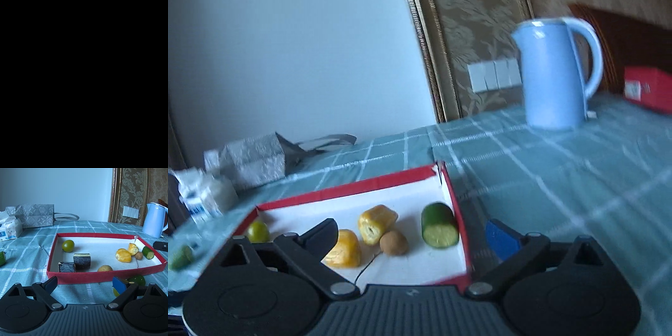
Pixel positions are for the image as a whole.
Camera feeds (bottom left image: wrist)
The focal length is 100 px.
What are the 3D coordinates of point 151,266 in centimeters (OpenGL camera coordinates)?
(16.0, -3.4, -18.5)

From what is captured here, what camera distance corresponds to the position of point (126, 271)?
0.570ft

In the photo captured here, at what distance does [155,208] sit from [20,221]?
791 mm

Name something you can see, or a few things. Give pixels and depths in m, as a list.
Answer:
- checked tabletop (25, 261): 0.223 m
- tan round fruit (104, 268): 0.182 m
- red box (81, 276): 0.164 m
- small brown round fruit (139, 255): 0.257 m
- green round fruit (68, 246): 0.257 m

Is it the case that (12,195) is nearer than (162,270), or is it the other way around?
(162,270)

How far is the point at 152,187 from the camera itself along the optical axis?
663 millimetres

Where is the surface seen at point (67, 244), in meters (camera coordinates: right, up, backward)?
(-0.043, 0.021, -0.258)

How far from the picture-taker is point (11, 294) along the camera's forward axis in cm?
6.5

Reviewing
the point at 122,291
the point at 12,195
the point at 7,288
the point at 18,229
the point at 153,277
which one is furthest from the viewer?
the point at 12,195

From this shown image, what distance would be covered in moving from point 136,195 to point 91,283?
0.868m

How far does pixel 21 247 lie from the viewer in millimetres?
285

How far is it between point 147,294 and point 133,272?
0.404ft

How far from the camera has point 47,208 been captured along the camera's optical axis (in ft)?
1.442

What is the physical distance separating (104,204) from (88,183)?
22.1 centimetres

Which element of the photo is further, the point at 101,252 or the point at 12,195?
the point at 12,195

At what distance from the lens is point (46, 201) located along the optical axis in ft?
2.126

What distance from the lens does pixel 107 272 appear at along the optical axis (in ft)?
0.546

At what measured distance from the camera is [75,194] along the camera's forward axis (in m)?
0.661
